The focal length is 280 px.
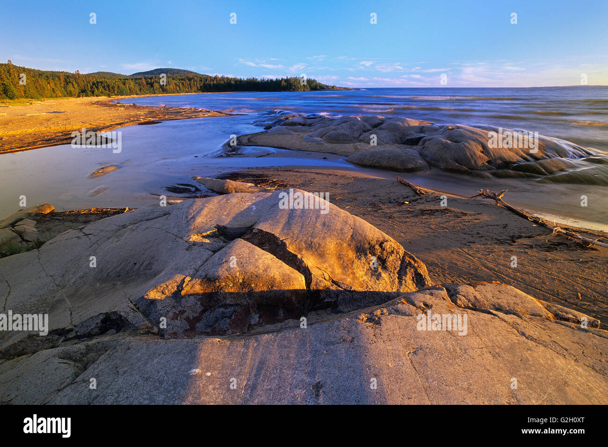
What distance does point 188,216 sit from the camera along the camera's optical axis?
14.8 feet

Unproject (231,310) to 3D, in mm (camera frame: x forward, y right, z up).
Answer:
(2957, -755, -904)

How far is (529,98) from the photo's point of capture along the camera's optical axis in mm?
49281

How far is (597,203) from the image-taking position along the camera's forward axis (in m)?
8.16

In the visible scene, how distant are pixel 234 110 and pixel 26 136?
2635 centimetres

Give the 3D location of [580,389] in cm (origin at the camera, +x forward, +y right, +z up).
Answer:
(211, 206, -124)

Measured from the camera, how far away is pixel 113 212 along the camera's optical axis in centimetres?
691

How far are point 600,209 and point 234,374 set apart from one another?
1038 centimetres

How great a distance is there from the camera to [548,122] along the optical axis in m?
22.8

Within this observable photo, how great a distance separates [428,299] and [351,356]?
4.19 feet

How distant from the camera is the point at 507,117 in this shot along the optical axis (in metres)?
25.9

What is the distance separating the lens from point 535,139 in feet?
43.1

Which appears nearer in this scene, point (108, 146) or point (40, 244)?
point (40, 244)

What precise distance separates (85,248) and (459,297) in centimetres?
520

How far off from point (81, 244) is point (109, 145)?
15.0 m

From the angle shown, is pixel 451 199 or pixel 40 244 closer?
pixel 40 244

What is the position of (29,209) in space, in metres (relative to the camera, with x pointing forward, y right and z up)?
(6.86, -6.66, 0.34)

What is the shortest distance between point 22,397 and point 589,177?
14.8 meters

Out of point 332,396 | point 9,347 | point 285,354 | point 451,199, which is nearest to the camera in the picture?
point 332,396

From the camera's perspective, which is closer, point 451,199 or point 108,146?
point 451,199

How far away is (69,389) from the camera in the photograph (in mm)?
2043

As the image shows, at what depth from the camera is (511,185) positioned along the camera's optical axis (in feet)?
32.5

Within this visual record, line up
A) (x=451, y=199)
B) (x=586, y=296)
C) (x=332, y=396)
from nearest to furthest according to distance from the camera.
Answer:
1. (x=332, y=396)
2. (x=586, y=296)
3. (x=451, y=199)
